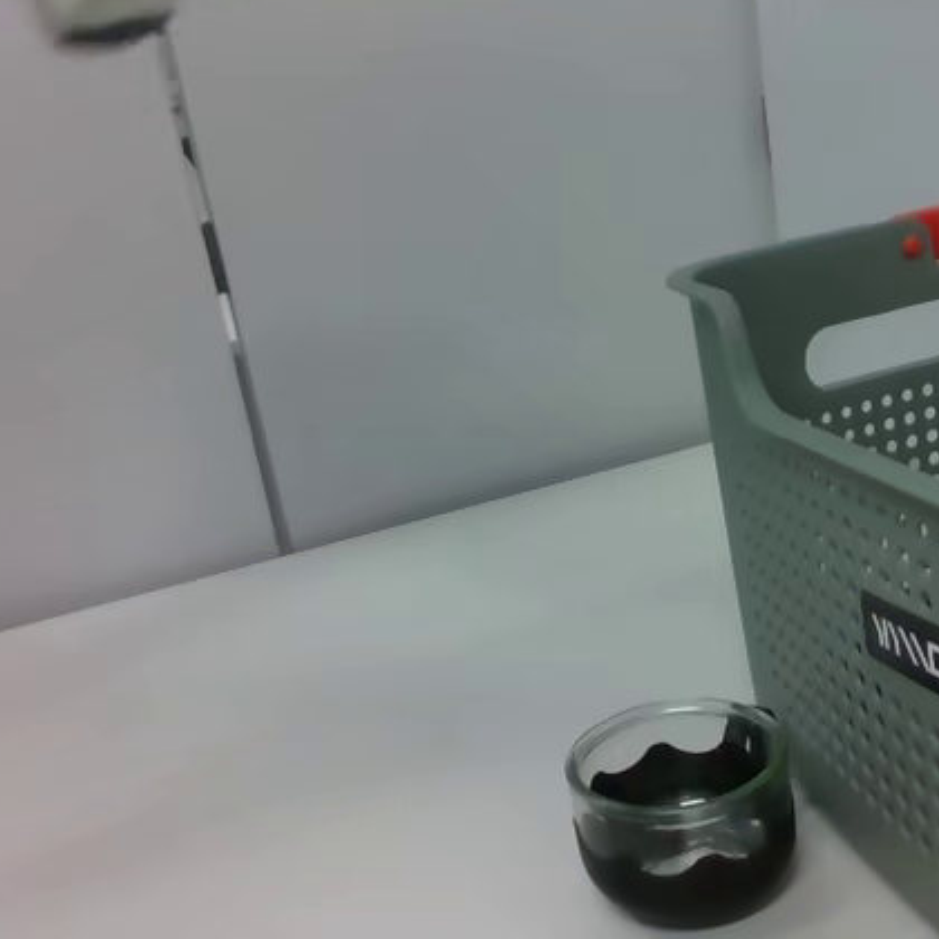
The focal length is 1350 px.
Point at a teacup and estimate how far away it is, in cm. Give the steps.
Pixel: (683, 812)
Edge pixels: (573, 825), (795, 805)
Span in pixels = √((795 − 573)² + (825 − 805)²) = 223 px
Real span ≈ 7.7 cm
Distance = focal length × real span ÷ span in pixels = 1350 × 7.7 ÷ 223 = 46.6 cm
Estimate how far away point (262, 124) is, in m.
0.82
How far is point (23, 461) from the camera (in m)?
0.82
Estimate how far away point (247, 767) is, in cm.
61.2
